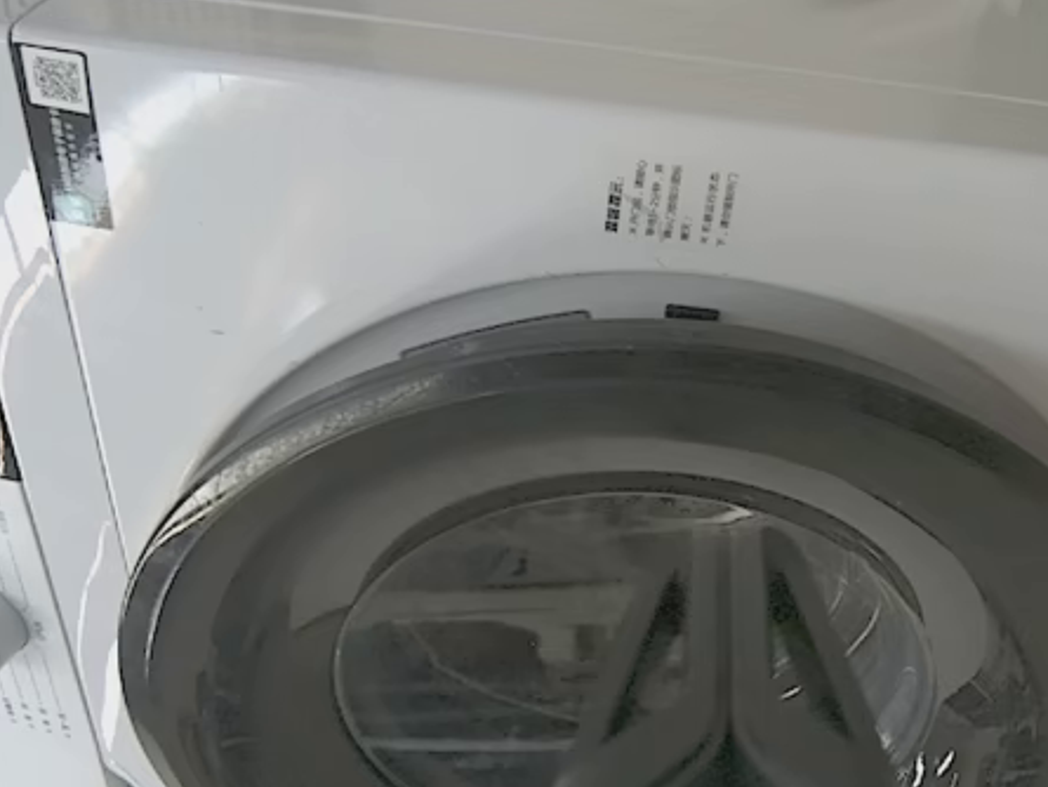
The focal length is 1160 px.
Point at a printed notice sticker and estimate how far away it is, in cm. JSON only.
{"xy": [677, 201], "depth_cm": 41.2}
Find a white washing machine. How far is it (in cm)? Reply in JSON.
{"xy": [436, 201], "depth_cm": 41.4}
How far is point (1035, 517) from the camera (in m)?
0.42
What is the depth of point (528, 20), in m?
0.43
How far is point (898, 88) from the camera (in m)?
0.42
